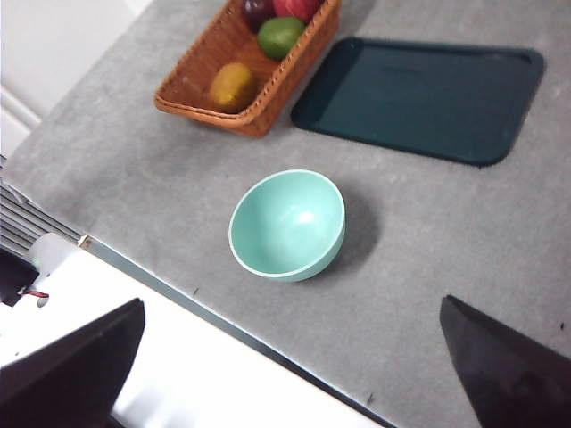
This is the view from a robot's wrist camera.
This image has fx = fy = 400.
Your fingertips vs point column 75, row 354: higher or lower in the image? higher
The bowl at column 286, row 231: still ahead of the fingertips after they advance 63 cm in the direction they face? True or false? false
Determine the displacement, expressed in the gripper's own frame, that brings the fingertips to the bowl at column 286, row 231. 0.7 cm left, 11.0 cm down and 30.7 cm forward
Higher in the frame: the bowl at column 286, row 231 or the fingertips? the bowl at column 286, row 231
